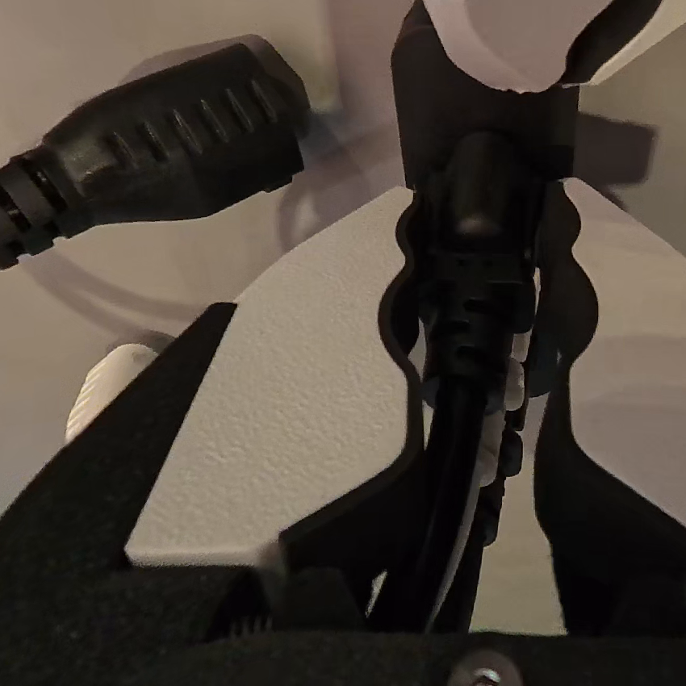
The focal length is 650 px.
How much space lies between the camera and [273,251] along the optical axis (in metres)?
0.204

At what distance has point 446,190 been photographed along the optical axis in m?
0.124

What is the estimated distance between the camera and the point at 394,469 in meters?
0.074

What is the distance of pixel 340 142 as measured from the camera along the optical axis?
6.66 inches

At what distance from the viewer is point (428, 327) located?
121 millimetres

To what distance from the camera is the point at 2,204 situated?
0.131 metres

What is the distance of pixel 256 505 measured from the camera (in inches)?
2.91

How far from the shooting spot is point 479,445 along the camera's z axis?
110 mm
